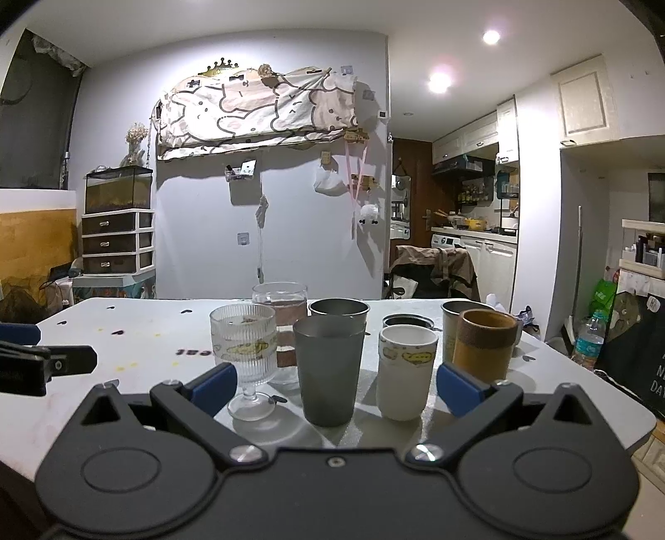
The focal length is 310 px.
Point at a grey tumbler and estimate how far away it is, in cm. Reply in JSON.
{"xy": [329, 370], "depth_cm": 29.9}
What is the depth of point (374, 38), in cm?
120.4
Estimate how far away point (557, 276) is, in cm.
149.0
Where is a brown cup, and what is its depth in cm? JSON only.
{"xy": [484, 353], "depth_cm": 29.8}
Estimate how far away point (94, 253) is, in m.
1.08
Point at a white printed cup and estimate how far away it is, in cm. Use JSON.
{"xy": [405, 370], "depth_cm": 30.3}
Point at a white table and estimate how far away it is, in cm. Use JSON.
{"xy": [146, 345], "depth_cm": 49.3}
